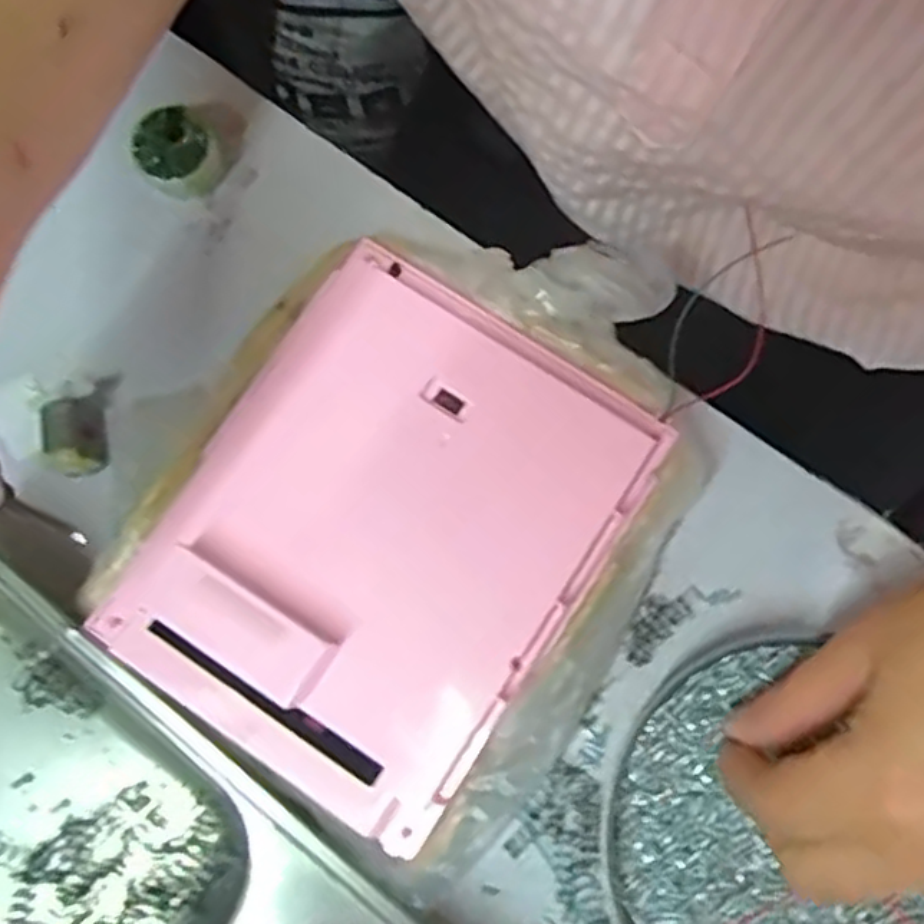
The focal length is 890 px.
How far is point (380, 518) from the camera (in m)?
0.27
